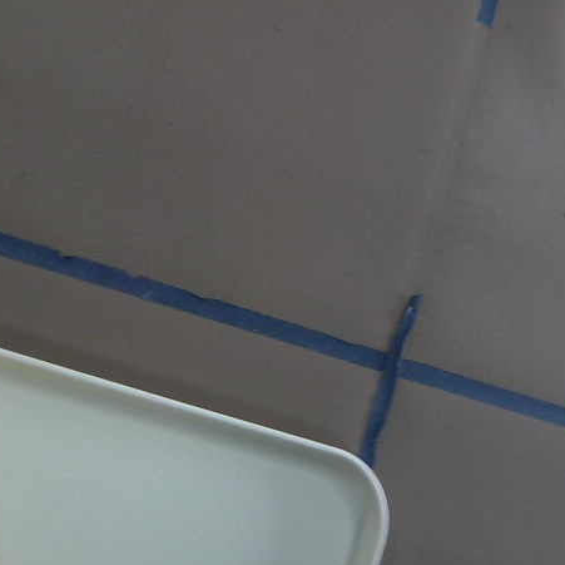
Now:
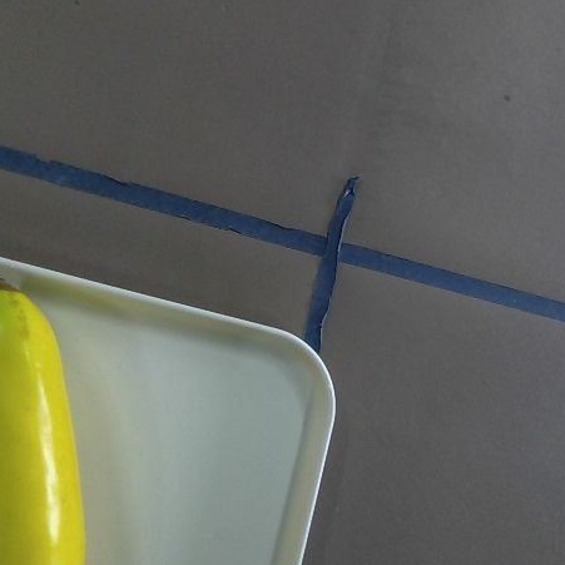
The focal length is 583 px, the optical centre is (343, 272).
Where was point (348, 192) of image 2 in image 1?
[411, 309]
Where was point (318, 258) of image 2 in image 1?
[379, 374]
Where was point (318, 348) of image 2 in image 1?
[373, 464]
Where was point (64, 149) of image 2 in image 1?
[151, 266]
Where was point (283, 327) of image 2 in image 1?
[343, 441]
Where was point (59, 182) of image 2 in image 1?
[145, 297]
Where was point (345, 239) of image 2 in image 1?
[405, 356]
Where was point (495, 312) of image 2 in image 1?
[544, 430]
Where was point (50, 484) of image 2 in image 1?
out of view
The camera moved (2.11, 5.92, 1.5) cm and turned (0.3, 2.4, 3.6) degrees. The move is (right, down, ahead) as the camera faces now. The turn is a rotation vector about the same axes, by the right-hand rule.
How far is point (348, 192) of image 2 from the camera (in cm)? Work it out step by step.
Same point in image 1: (411, 309)
Lens distortion: small
With the camera's turn undone = (411, 309) rotated by (-0.3, -2.4, -3.6) degrees = (389, 308)
Disparity in y = 308 - 192 = 116 px
Pixels from centre = 308 - 272 = 36 px
Depth = (focal length * move down - pixels from centre * move ahead) / disparity = (583 * 5.92 - 36 * 1.5) / 116 = (3451.36 - 54) / 116 = 3397.36 / 116 = 29.3 cm
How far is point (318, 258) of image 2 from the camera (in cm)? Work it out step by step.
Same point in image 1: (379, 374)
Lens distortion: small
With the camera's turn undone = (379, 374) rotated by (-0.3, -2.4, -3.6) degrees = (361, 375)
Disparity in y = 375 - 258 = 117 px
Pixels from centre = 375 - 272 = 103 px
Depth = (focal length * move down - pixels from centre * move ahead) / disparity = (583 * 5.92 - 103 * 1.5) / 117 = (3451.36 - 154.5) / 117 = 3296.86 / 117 = 28.2 cm
